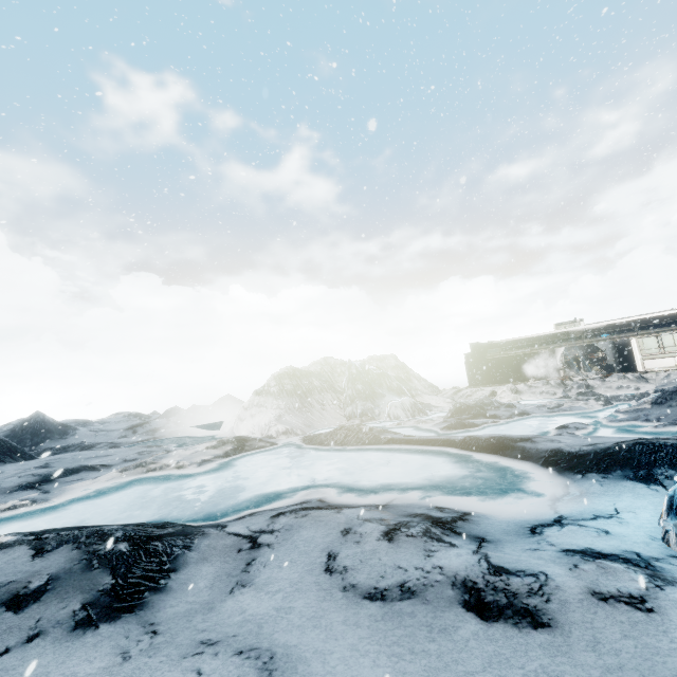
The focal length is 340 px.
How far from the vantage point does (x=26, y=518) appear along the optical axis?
1160 cm

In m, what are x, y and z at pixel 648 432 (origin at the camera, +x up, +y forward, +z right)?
(-3.44, 12.45, 11.42)

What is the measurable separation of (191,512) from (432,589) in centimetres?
856

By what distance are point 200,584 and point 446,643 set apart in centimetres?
400

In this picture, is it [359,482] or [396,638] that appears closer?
[396,638]

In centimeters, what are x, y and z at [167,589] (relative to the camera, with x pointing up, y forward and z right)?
(-400, 539, -272)

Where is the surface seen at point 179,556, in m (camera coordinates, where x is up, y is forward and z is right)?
(-4.05, 6.28, -2.95)

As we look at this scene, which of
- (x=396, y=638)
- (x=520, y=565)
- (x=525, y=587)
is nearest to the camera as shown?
(x=396, y=638)

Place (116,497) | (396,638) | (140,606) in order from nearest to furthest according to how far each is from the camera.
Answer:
(396,638)
(140,606)
(116,497)

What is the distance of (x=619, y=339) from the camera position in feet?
91.6

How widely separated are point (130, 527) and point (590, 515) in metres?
8.78

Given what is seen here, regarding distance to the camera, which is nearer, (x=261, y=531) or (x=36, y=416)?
(x=261, y=531)

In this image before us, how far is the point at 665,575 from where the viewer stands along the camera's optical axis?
13.0 feet

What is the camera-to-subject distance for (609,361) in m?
27.8

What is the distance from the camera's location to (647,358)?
2645 centimetres

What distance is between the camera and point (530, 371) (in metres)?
32.3

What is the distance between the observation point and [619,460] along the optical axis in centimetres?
822

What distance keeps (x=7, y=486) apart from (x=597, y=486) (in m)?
21.3

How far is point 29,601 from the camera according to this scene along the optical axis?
15.9 ft

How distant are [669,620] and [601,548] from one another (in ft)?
5.26

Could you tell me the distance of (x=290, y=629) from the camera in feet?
13.4

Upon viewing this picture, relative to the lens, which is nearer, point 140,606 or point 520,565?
point 520,565

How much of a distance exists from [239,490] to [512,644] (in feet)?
34.8
